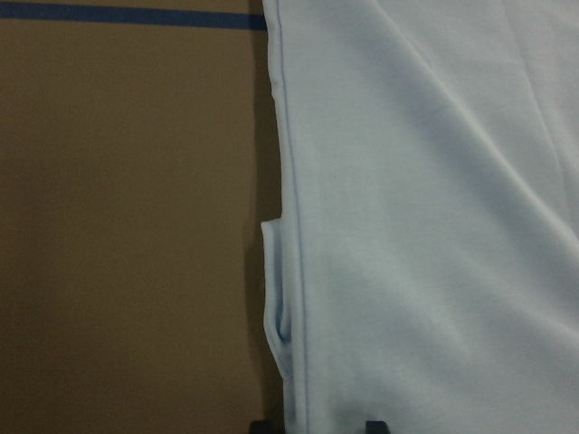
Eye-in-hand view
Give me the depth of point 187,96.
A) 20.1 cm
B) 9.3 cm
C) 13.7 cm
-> A)
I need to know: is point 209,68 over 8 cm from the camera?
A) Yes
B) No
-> A)
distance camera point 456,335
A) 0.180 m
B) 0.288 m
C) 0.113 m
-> A)
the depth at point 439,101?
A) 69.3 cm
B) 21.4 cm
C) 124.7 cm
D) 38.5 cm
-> B)
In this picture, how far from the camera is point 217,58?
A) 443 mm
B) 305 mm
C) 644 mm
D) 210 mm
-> D)
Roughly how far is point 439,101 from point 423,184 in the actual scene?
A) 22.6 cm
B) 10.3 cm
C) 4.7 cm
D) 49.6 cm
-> C)
